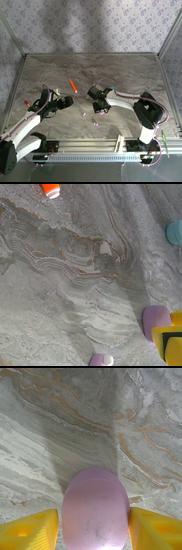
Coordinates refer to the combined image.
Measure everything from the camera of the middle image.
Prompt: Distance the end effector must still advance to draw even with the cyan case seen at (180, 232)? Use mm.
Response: It's 253 mm.

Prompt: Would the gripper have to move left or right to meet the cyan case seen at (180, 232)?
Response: Hmm, right.

